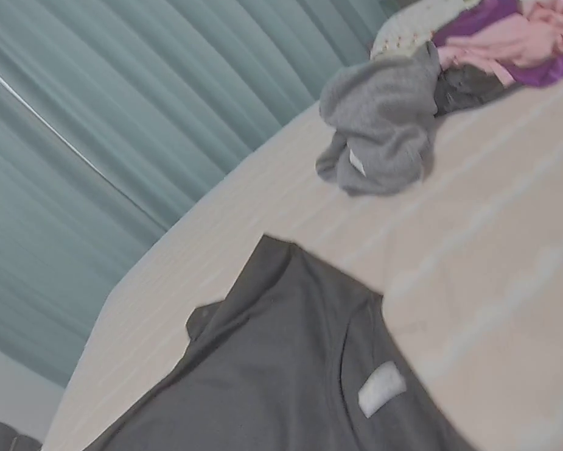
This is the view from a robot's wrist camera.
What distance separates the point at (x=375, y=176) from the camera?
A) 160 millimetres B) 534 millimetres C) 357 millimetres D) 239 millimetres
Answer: C
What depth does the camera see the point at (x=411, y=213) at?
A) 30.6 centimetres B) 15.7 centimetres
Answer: A
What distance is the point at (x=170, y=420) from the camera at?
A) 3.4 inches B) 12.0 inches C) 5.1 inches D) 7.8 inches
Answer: B
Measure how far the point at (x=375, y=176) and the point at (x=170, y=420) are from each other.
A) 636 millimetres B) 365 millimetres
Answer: B
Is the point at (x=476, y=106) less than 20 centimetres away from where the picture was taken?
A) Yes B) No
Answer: B
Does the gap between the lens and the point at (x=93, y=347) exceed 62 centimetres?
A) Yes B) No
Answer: A
